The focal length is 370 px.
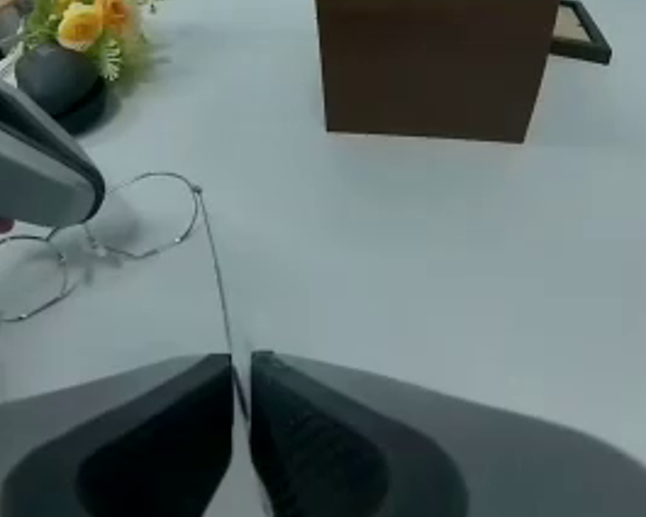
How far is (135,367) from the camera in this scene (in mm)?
148

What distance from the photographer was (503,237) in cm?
17.9

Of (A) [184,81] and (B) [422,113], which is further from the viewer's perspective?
(A) [184,81]

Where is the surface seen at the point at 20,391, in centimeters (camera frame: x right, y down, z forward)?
(-13.5, 7.0, 13.8)

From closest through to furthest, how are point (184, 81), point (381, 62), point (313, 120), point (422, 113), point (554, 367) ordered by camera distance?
point (554, 367), point (381, 62), point (422, 113), point (313, 120), point (184, 81)

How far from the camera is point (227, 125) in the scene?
24.8cm

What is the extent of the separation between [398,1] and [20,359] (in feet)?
0.864

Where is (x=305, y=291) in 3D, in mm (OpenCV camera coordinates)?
(-7, 15, 169)

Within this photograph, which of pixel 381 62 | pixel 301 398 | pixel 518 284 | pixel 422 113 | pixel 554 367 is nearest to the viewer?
pixel 301 398

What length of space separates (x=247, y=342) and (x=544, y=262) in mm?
139

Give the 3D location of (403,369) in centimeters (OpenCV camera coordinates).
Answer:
(3.1, 4.3, 14.7)

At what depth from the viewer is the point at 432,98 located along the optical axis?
0.664 ft

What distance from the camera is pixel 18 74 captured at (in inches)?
9.57

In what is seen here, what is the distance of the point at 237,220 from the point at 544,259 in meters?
0.154

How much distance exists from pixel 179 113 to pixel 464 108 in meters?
0.210

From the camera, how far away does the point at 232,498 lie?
122mm

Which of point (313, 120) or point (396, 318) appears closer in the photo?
point (396, 318)

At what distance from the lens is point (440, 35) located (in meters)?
0.172

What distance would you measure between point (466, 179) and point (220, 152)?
0.153 meters

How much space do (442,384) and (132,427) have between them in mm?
112

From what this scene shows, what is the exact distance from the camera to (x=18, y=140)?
0.107 metres

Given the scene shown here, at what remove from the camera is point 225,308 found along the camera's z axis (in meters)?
0.165

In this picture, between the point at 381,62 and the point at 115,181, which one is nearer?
the point at 381,62
